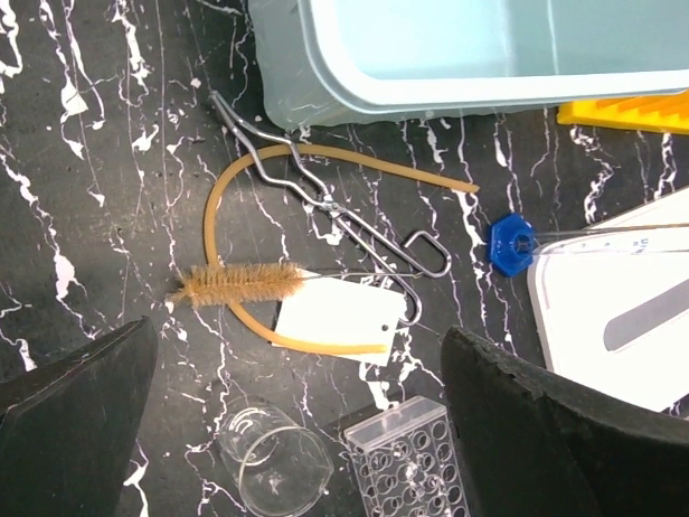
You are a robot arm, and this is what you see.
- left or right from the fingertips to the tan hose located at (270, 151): left
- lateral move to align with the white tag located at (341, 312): right by 0.032 m
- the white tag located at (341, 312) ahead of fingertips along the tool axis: 0.132 m
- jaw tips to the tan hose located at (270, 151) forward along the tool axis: 0.206 m
